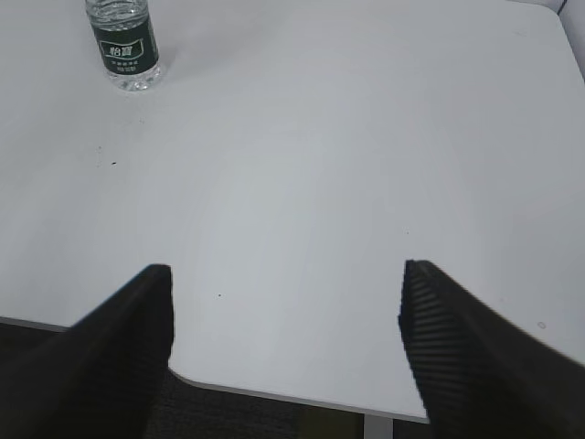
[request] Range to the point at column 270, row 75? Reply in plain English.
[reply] Roughly 0.527 m from the viewpoint.
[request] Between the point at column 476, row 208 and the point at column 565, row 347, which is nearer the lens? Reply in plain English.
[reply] Looks like the point at column 565, row 347.
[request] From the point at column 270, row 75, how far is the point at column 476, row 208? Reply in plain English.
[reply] ~0.273 m
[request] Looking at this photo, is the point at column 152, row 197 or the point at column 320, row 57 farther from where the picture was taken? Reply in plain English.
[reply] The point at column 320, row 57 is deeper.
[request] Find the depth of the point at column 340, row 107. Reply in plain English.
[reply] About 0.501 m.
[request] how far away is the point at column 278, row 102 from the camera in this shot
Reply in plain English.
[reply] 0.501 m, roughly.
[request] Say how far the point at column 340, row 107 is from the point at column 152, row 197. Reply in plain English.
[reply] That's roughly 0.226 m.
